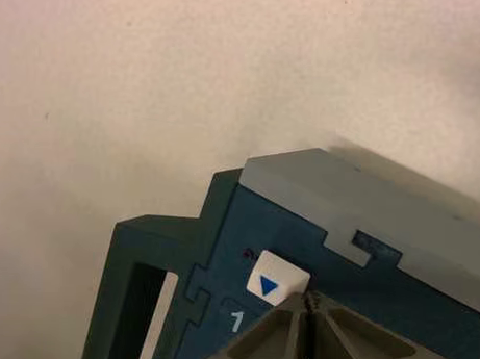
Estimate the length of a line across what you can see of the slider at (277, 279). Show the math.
Physical size ≈ 1.6 cm
Edge pixels: (266, 301), (287, 262)
Apparent size = sqrt((287 - 266)^2 + (301 - 262)^2) = 44 px
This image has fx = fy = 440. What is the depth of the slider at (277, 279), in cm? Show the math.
Distance from the camera = focal length * physical size / apparent size = 440 * 1.6 / 44 = 16.0 cm
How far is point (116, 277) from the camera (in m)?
0.195
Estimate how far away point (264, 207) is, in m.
0.157
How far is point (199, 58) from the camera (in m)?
0.253
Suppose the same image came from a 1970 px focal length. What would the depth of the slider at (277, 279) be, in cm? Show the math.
Distance from the camera = focal length * physical size / apparent size = 1970 * 1.6 / 44 = 71.6 cm
